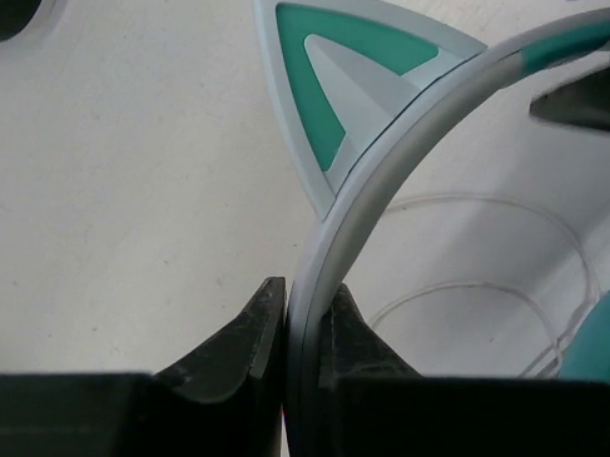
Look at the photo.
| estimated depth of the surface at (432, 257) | 12.3 in. |
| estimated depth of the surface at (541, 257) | 11.5 in. |
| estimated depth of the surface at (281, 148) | 12.9 in. |
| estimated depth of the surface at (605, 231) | 11.0 in. |
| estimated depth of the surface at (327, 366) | 3.4 in. |
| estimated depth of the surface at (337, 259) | 4.3 in. |
